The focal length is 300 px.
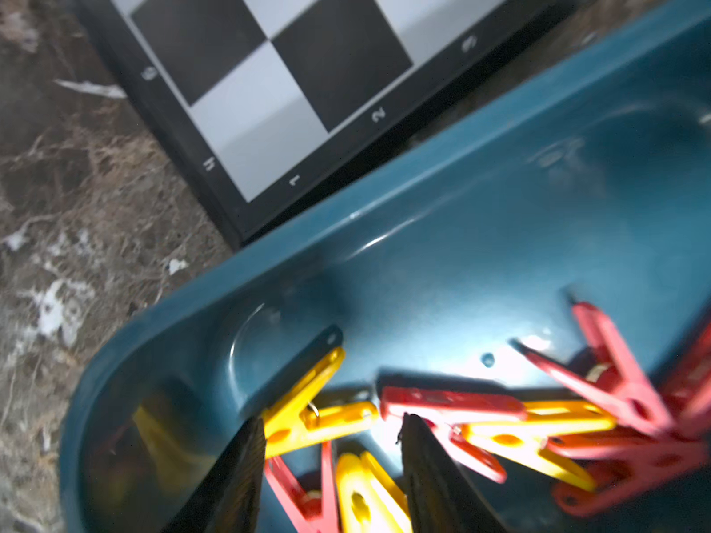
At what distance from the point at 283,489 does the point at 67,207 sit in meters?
0.149

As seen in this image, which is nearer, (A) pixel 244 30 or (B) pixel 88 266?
(A) pixel 244 30

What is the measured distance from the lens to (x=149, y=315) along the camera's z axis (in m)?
0.059

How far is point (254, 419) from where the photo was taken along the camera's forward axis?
3.47 inches

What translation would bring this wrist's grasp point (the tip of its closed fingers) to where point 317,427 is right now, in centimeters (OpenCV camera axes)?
(-0.7, 1.4, 2.9)

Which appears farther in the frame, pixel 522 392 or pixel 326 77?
pixel 522 392

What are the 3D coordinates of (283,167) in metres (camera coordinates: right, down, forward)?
(-0.023, -0.030, 0.093)

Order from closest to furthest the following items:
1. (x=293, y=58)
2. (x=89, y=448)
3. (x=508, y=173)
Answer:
(x=89, y=448)
(x=293, y=58)
(x=508, y=173)

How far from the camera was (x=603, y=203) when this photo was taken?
124 mm

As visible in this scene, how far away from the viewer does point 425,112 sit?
3.79 inches

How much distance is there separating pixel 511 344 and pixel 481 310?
0.062 feet

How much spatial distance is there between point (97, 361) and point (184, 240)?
0.074 metres

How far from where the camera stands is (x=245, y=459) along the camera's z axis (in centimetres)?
7.5

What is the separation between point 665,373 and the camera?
5.32 inches

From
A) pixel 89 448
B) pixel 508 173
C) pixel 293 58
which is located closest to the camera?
pixel 89 448

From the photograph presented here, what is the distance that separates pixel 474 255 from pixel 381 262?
3.7 centimetres

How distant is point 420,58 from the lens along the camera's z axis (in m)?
0.090

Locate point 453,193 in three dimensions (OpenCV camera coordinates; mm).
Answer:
(38, -27, 120)

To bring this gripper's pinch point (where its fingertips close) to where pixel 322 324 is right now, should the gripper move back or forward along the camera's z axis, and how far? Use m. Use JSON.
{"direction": "forward", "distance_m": 0.031}

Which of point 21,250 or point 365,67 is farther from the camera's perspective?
point 21,250

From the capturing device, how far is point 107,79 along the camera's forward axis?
0.370ft

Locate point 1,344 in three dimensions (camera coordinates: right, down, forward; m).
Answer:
(-0.169, 0.035, 0.128)

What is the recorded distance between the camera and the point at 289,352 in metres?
0.129

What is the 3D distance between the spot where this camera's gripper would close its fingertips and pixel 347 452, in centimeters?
4.9

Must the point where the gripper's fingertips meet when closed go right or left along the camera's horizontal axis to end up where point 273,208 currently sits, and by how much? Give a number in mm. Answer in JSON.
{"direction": "left", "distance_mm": 18}

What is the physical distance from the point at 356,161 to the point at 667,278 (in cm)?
13.1

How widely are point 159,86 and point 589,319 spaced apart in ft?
0.566
